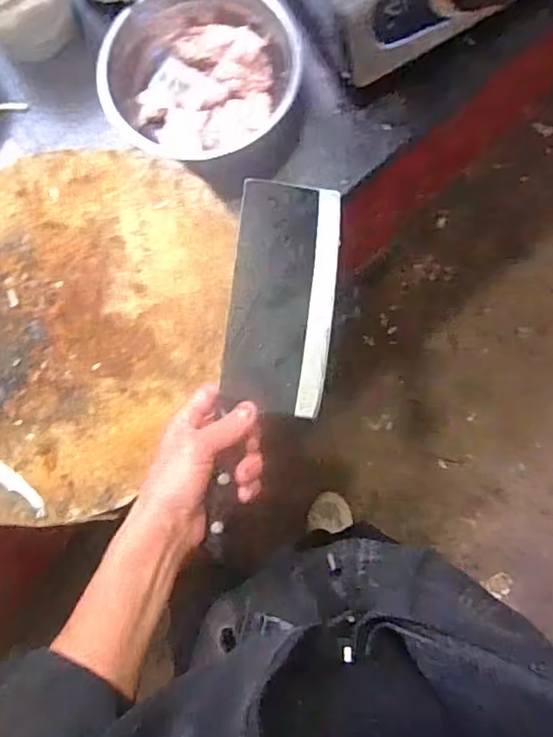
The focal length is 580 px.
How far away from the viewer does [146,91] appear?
25.48 inches

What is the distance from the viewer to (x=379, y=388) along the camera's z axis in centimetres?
139.2

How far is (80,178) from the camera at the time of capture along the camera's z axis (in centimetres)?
58.8

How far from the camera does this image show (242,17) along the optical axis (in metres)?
0.670

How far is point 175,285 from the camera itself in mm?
575

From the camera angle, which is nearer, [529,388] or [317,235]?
[317,235]

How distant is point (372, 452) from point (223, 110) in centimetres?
92.0

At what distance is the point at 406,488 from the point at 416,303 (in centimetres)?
41.9

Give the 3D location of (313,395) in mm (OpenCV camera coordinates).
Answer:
(28, 23, 462)

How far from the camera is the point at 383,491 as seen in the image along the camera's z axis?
53.15 inches

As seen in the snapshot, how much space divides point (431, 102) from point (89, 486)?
544 mm

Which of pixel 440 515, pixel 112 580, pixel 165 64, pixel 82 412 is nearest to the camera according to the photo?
pixel 112 580

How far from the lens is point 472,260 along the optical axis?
1422 mm

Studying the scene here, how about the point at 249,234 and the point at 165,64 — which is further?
the point at 165,64

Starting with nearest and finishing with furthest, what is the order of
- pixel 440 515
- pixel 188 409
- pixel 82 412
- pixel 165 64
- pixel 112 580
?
pixel 112 580
pixel 188 409
pixel 82 412
pixel 165 64
pixel 440 515

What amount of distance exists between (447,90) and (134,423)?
0.493m

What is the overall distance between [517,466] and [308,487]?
470mm

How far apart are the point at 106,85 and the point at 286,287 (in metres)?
0.318

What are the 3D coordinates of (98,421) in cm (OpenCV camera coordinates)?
(-17.8, 5.5, 56.3)

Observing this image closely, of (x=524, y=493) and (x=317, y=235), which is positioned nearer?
(x=317, y=235)

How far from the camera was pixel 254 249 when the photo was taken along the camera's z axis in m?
0.470

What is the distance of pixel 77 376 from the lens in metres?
0.568

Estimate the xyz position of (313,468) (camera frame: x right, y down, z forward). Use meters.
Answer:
(0.085, 0.246, 1.396)
